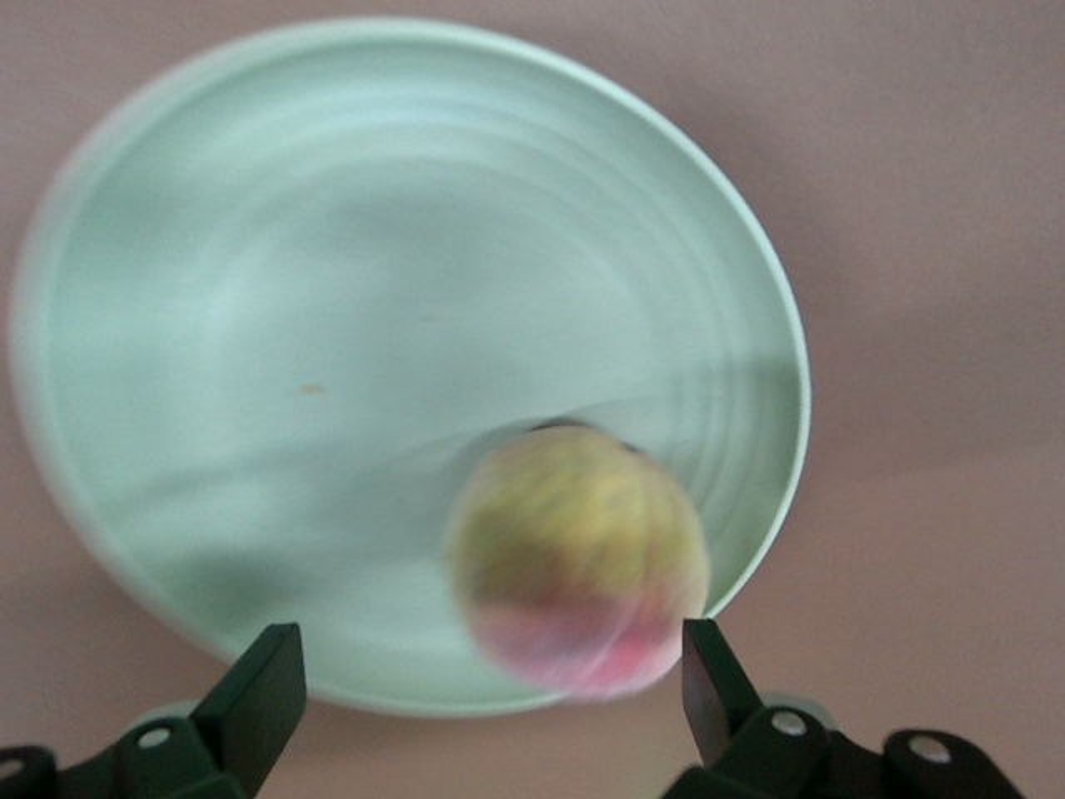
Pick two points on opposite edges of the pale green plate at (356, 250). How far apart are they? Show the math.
Actual size ≈ 24.0 cm
Edges: (43, 207), (781, 521)
Size in pixels = √((781 − 43)² + (521 − 207)²) = 802 px
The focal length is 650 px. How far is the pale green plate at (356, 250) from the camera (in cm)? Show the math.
Distance = focal length × actual size / size in pixels = 650 × 24.0 / 802 = 19.5 cm
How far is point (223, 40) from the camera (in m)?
0.167
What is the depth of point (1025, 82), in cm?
16.8
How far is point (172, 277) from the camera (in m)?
0.189
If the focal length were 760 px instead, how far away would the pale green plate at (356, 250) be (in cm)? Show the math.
Distance = focal length × actual size / size in pixels = 760 × 24.0 / 802 = 22.7 cm
